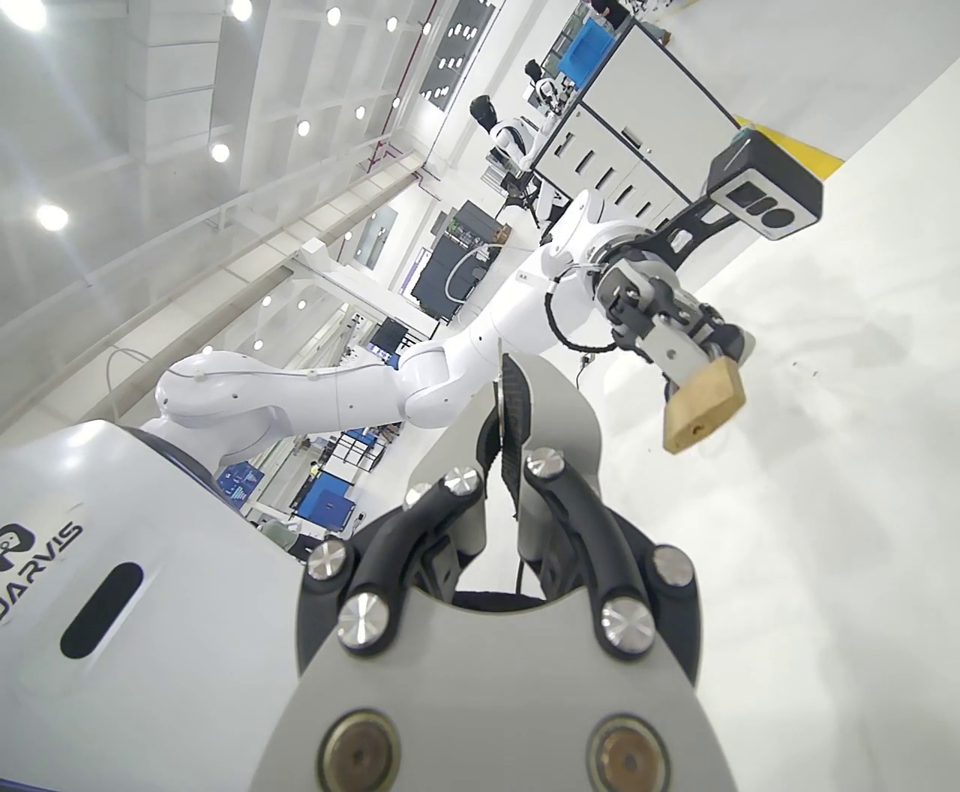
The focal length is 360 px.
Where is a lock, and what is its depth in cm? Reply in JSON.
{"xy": [706, 401], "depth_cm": 17.1}
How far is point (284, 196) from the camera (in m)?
4.437
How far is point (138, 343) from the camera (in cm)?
334.9
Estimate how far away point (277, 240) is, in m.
4.544
